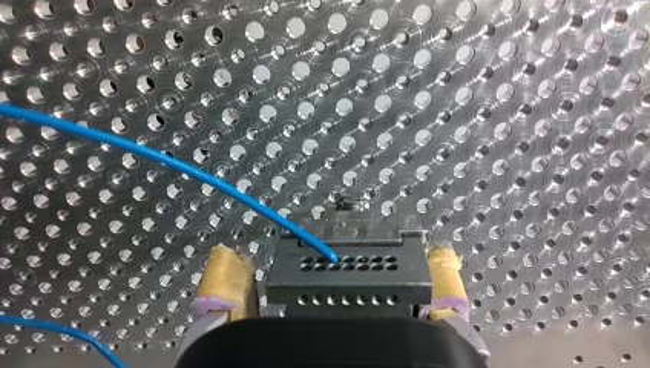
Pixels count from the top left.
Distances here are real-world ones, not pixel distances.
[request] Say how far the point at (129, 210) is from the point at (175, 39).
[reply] 10.2 centimetres
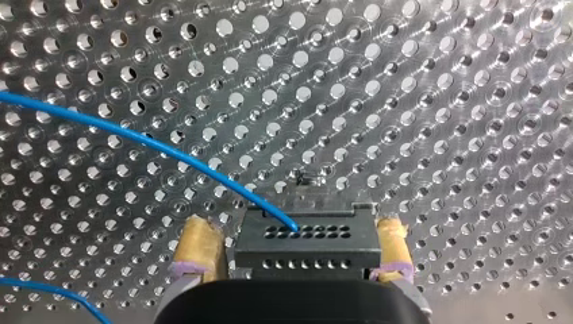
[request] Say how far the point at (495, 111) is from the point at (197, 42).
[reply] 17.2 centimetres
